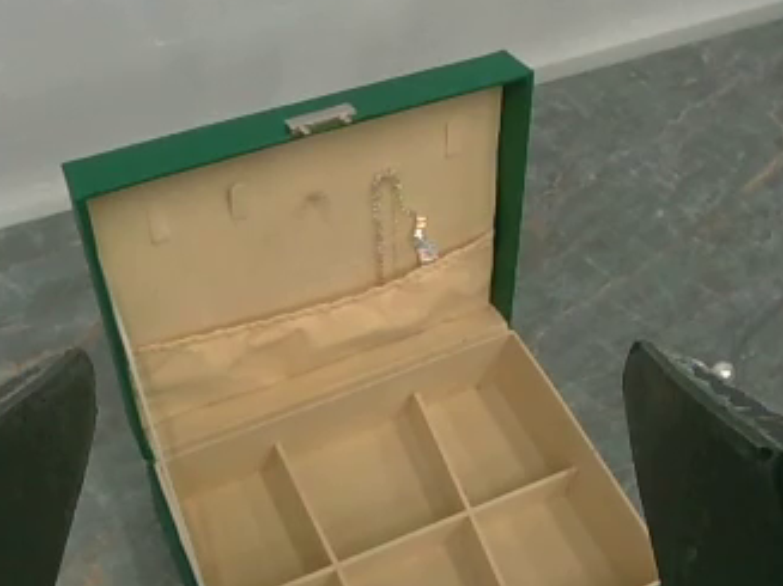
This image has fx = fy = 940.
gripper lateral delta to the tan compartmented tray at pixel x=396, y=534 (inches): right 0.8
tool tip to the tan compartmented tray at pixel x=396, y=534 along axis (inches): 5.4
